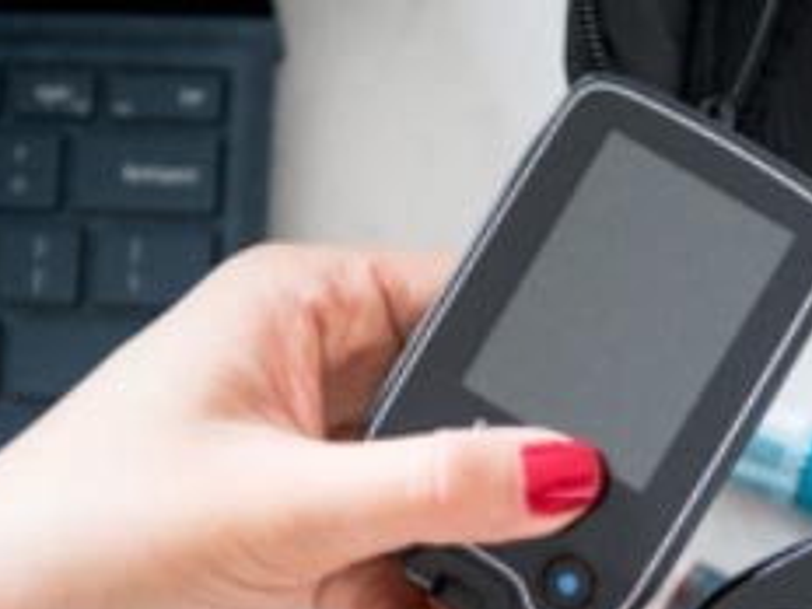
I'd like the distance from the camera to the keyboard key seen at (x=145, y=176). Answer in cm. Answer in a sentence. Looking through the camera, the keyboard key seen at (x=145, y=176) is about 57.2 cm away.
Is the device bezel seen at (x=719, y=400) out past 100 cm from the camera? Write 1 for yes and 0 for no. 0
distance the keyboard key seen at (x=145, y=176) and the device bezel seen at (x=719, y=400)
Answer in cm. Answer in a sentence. distance from the keyboard key seen at (x=145, y=176) to the device bezel seen at (x=719, y=400) is roughly 14.0 cm
